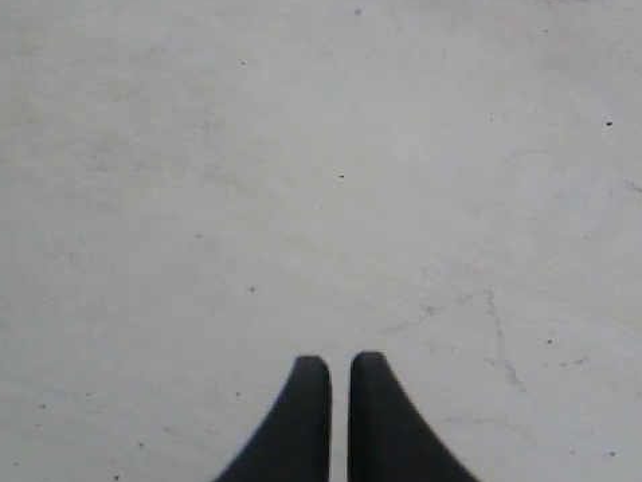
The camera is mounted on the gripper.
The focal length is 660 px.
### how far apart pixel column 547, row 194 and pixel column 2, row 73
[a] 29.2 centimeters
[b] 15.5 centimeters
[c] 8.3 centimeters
[a] 29.2 centimeters

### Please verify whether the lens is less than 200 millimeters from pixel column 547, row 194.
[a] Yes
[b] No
[b] No

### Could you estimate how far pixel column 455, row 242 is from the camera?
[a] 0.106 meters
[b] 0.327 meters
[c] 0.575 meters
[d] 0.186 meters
[b] 0.327 meters

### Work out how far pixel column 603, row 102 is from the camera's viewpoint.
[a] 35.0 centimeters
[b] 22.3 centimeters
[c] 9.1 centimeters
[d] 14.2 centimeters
[a] 35.0 centimeters

